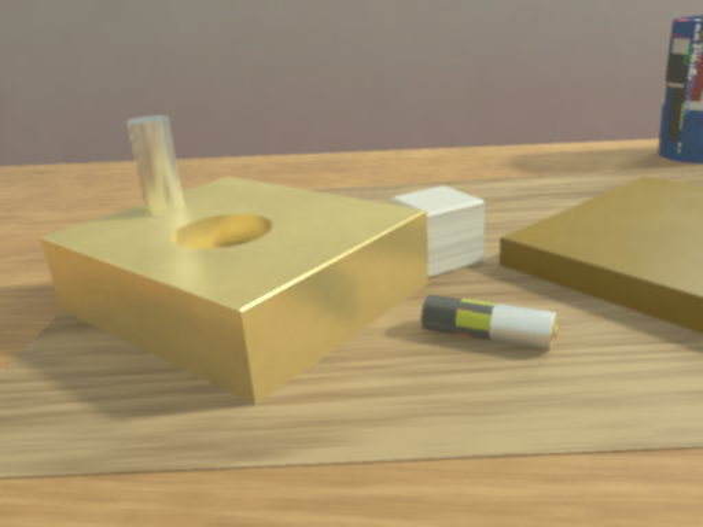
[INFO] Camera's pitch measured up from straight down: 67 deg
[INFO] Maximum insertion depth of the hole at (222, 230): 1.4 cm
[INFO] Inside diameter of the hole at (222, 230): 4.4 cm
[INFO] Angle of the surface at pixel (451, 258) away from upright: 0 deg
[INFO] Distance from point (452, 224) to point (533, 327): 7.9 cm
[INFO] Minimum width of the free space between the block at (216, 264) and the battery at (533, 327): 2.0 cm
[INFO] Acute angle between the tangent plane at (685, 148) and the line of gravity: 3 deg
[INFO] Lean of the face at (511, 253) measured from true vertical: 0 deg
